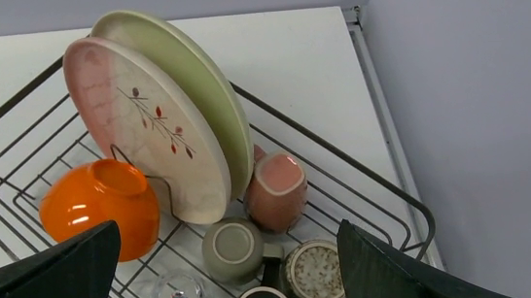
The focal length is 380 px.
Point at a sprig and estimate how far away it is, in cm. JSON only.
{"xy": [158, 122], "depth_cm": 32.8}
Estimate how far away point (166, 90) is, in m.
0.27
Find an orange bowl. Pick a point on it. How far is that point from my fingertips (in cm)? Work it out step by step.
Where the fingertips would meet: pixel (226, 231), depth ≈ 14.9 cm
Orange bowl: pixel (101, 208), depth ≈ 33.4 cm
Forward = object depth - fingertip depth = 33.4 - 14.9 = 18.5 cm
Right of the fingertips ≈ -11.6 cm
Down from the fingertips ≈ 0.3 cm
Distance = √(forward² + right² + down²) = √(18.5² + (-11.6)² + 0.3²) = 21.8 cm
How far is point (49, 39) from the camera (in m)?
0.56
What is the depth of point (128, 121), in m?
0.36
